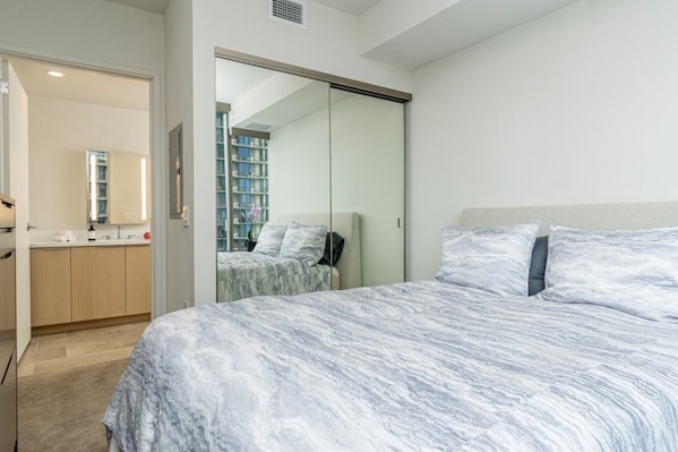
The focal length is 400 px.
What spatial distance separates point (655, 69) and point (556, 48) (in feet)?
1.89

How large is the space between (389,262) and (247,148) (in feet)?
4.98

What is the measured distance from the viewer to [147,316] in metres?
4.53

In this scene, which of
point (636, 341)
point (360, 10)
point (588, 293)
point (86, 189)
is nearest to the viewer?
point (636, 341)

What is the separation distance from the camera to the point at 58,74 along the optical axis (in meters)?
3.67

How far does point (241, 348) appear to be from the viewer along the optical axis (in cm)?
113

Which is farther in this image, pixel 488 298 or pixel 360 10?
pixel 360 10

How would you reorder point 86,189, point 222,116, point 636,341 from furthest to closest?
point 86,189, point 222,116, point 636,341

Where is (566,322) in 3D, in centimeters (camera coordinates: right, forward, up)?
(84, 150, -36)

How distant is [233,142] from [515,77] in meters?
1.92

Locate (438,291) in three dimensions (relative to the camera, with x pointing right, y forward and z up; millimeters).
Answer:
(521, 2109, -344)

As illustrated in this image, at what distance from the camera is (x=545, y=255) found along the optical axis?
2.24 metres

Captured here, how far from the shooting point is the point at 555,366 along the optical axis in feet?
3.35

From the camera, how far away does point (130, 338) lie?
3822 mm

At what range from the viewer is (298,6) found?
2796mm

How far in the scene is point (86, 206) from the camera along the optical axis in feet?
15.1

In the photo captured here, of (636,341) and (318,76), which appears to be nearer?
(636,341)

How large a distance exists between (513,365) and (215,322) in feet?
3.20

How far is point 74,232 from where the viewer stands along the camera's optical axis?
456 cm

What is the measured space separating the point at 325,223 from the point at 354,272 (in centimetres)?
47

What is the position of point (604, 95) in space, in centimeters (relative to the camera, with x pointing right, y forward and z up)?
(148, 226, 72)

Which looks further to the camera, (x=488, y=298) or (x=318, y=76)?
(x=318, y=76)

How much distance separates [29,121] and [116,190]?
1.11 meters
